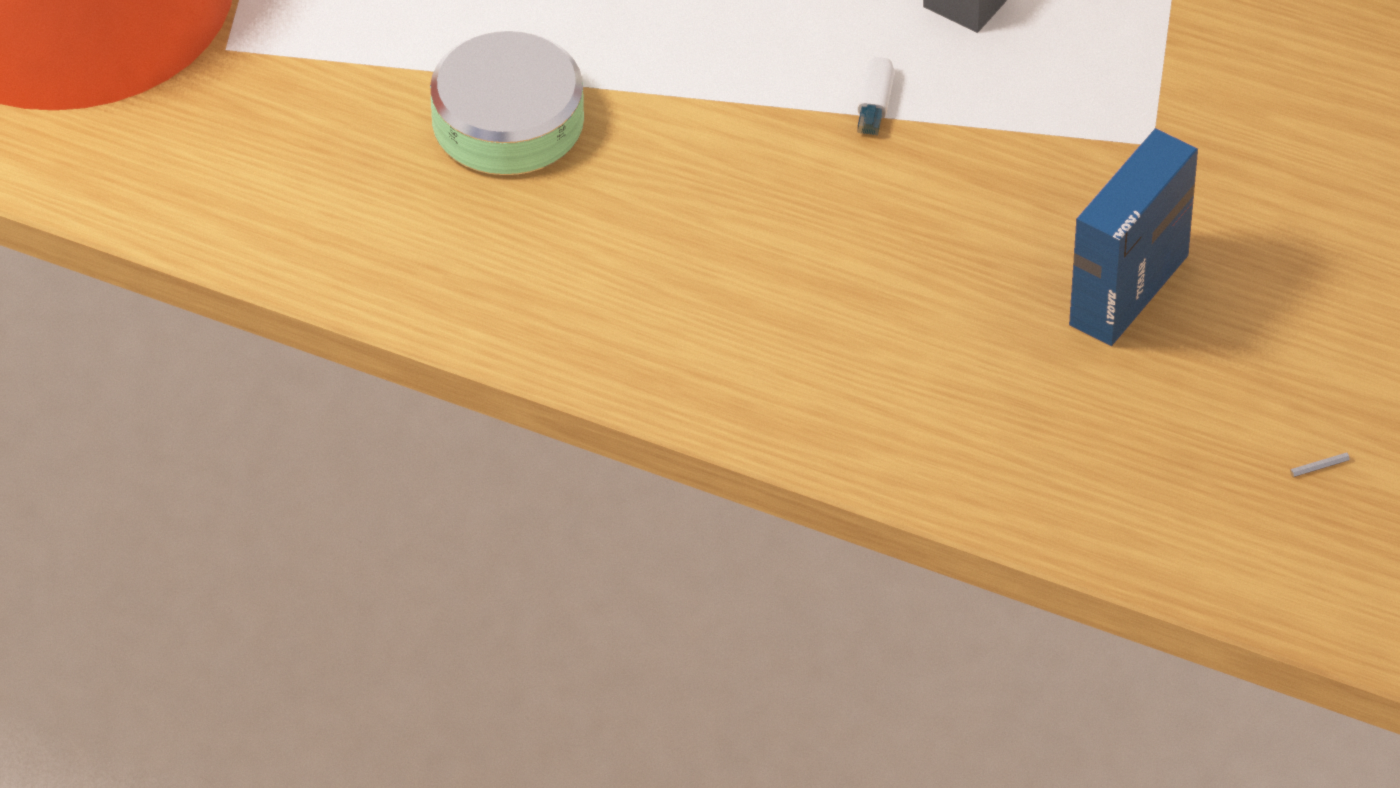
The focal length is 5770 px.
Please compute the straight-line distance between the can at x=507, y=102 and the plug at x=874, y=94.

21cm

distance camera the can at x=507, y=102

319cm

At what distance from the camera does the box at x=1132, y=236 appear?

307cm

